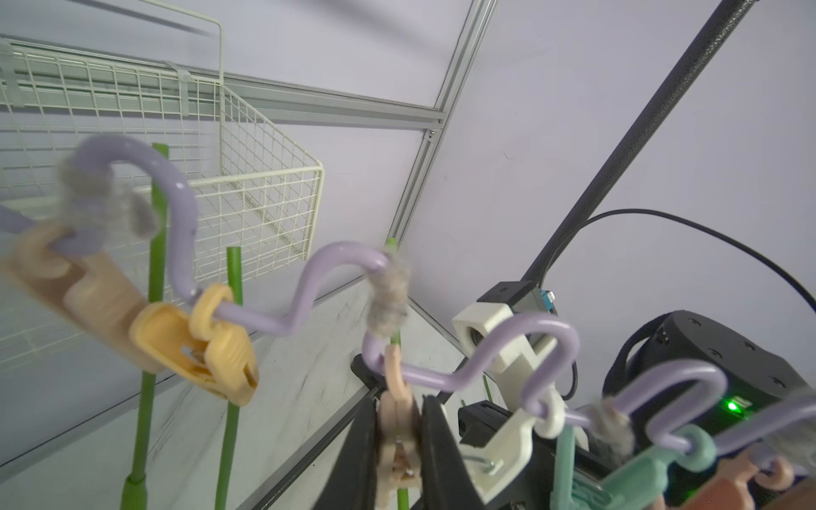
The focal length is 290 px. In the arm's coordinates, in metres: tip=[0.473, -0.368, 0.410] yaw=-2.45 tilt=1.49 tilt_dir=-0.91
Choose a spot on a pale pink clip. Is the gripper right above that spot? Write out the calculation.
Pale pink clip: pixel (396, 460)
Going straight down, the gripper lands at: (401, 413)
Error right in the picture ≈ -0.002 m
Error up in the picture ≈ -0.013 m
Picture right, in the arm's axes = (cos(yaw), sin(yaw)) = (cos(-2.45), sin(-2.45)) = (-0.770, -0.638)
Picture up, in the arm's axes = (-sin(yaw), cos(yaw)) = (0.638, -0.770)
Move = error right × picture right + error up × picture up = -0.002 × (-0.770, -0.638) + (-0.013) × (0.638, -0.770) = (-0.007, 0.011) m
Target = tip + move = (0.473, -0.368) + (-0.007, 0.011) = (0.466, -0.357) m
Length of the move = √((-0.007)² + 0.011²) = 0.013 m
Lined up (within 0.02 m)? 0.013 < 0.02, so yes
